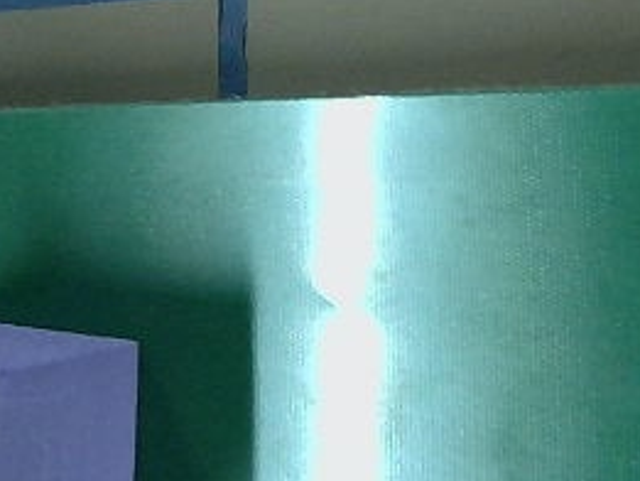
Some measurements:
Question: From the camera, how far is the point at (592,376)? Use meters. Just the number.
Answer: 0.20

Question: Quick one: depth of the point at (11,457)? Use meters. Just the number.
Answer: 0.22

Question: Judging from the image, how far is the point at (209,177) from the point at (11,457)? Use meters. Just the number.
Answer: 0.07

